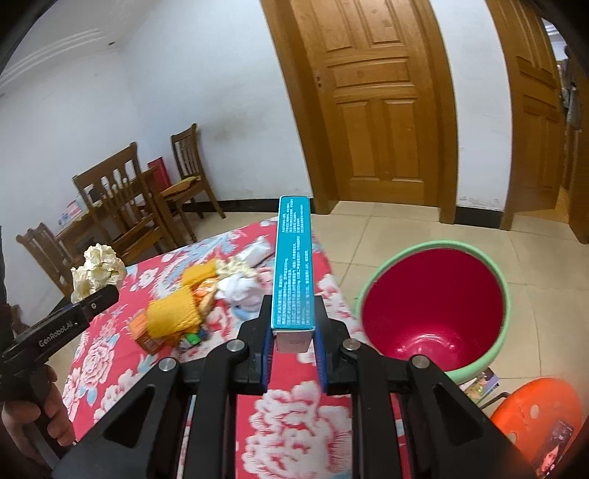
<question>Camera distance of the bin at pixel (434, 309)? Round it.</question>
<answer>0.4 metres</answer>
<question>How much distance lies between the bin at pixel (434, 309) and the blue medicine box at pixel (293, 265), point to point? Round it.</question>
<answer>0.4 metres</answer>
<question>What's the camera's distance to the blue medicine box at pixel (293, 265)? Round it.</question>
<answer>0.1 metres</answer>
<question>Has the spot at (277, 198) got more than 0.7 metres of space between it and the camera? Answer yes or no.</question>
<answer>yes</answer>
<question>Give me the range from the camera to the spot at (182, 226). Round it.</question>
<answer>2.0 metres</answer>
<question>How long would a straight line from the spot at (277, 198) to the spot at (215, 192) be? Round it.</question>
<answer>0.7 metres</answer>
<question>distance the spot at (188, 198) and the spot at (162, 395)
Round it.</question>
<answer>1.9 metres</answer>
